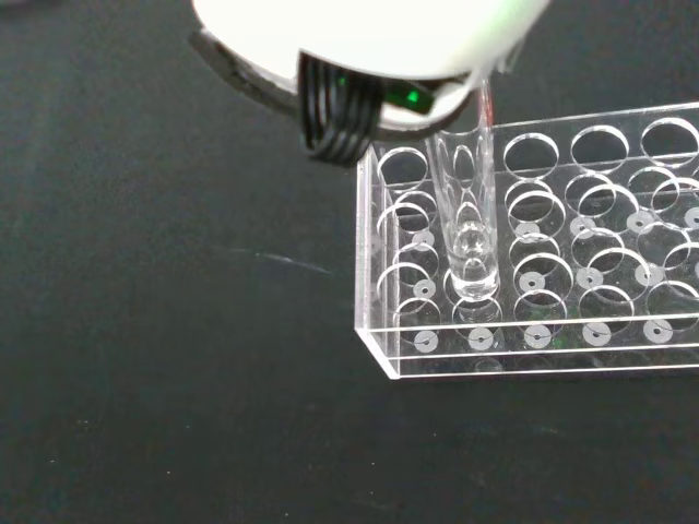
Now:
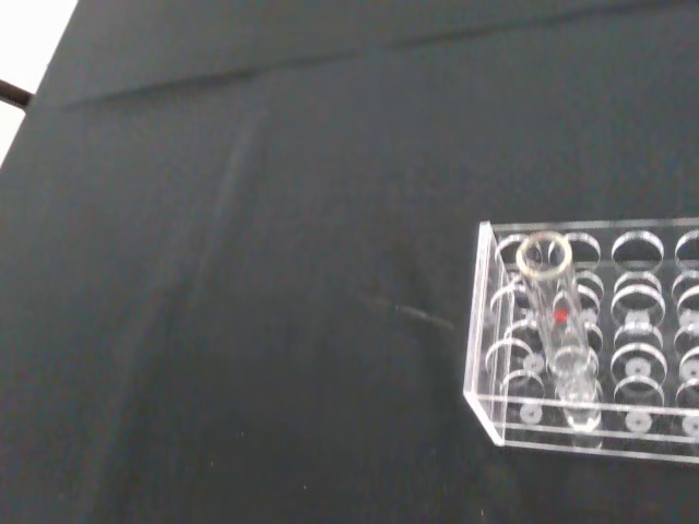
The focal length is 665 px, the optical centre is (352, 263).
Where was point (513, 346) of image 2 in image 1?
[403, 271]
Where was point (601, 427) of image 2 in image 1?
[500, 347]
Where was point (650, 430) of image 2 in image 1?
[550, 344]
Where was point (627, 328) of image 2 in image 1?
[521, 239]
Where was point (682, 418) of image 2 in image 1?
[581, 327]
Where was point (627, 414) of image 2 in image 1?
[526, 329]
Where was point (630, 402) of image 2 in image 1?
[530, 317]
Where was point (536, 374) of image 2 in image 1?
[430, 300]
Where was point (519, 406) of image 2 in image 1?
[413, 336]
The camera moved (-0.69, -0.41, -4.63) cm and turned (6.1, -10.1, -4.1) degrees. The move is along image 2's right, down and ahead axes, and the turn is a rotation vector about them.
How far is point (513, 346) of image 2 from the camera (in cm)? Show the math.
In image 1: (403, 271)
Lens distortion: small
Corrected for the turn = (403, 271) rotated by (-6.1, 10.1, 4.1) degrees = (521, 352)
Shift in x = 521 - 513 = 8 px, too small to triangulate
Depth ≈ 34.2 cm
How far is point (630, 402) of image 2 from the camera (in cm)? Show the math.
In image 1: (530, 317)
Lens distortion: small
Corrected for the turn = (530, 317) rotated by (-6.1, 10.1, 4.1) degrees = (660, 414)
Shift in x = 660 - 630 = 30 px
Pixels from centre = 660 - 352 = 308 px
Depth = (focal length × move right - pixels from centre × move ahead) / shift = (665 × (-0.69) - 308 × (-4.63)) / 30 = (-458.85 - (-1426.04)) / 30 = 967.19 / 30 = 32.2 cm
